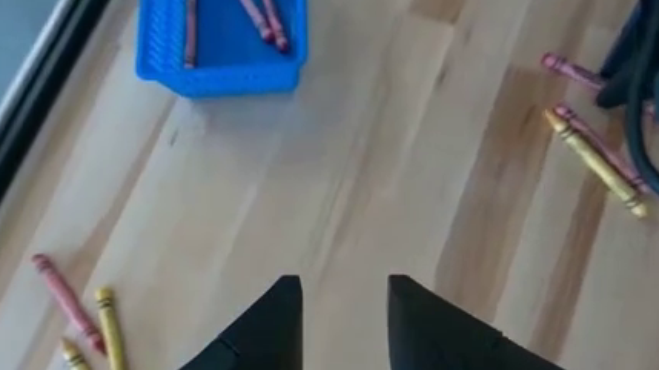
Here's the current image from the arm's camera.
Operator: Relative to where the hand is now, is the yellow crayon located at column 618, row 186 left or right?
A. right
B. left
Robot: A
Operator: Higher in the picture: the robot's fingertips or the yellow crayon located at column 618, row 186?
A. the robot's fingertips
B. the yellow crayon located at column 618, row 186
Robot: B
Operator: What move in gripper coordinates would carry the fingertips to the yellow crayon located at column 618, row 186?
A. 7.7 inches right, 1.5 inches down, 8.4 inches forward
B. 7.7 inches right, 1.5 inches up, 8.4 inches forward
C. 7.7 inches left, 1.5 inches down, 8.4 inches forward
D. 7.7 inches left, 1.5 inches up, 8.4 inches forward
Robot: A
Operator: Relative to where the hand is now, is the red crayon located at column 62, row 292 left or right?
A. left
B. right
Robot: A
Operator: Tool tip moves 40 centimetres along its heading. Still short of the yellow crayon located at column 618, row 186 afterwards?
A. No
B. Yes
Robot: A
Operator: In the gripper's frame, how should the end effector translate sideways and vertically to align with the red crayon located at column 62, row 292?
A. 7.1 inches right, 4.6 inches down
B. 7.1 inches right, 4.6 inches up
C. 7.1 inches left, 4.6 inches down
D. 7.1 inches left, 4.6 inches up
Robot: C
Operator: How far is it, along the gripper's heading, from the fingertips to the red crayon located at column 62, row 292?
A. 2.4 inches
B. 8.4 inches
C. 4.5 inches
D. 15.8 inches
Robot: B
